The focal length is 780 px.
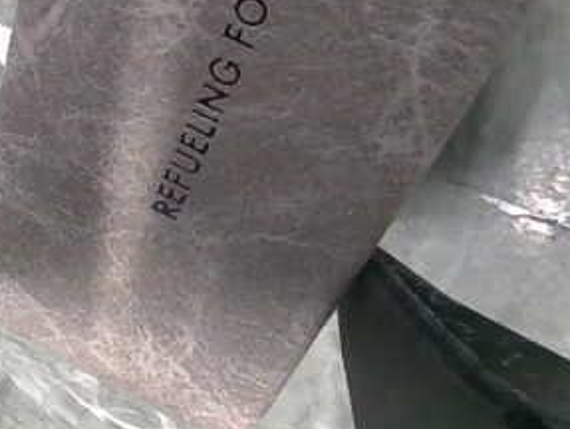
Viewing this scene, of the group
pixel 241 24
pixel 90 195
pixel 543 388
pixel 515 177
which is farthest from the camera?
pixel 515 177

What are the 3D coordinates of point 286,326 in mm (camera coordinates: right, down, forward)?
(0, 19, 137)

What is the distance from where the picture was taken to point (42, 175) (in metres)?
0.130

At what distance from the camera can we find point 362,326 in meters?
0.132

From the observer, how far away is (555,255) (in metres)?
0.160

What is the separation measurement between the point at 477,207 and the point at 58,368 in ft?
0.403

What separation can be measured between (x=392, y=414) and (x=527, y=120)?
0.201 ft

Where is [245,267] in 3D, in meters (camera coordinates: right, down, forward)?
(-0.007, 0.009, 0.131)

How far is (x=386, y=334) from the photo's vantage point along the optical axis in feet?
0.382

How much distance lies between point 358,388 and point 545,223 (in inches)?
2.01

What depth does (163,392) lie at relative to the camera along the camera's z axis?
0.504ft

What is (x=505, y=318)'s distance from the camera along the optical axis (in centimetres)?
17.1

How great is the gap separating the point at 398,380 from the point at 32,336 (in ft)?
0.259

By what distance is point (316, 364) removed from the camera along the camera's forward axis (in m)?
0.191

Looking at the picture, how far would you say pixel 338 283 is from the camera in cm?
12.9

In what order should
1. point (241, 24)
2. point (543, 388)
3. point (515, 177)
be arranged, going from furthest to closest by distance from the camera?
point (515, 177), point (241, 24), point (543, 388)

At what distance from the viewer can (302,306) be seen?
0.133m

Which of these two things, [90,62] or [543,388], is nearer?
[543,388]

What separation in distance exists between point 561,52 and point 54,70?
0.084m

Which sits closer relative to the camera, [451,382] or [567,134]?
[451,382]

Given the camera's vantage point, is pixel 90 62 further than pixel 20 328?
No

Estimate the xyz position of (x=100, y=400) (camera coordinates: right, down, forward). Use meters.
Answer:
(-0.052, 0.052, 0.217)

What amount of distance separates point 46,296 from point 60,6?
60mm
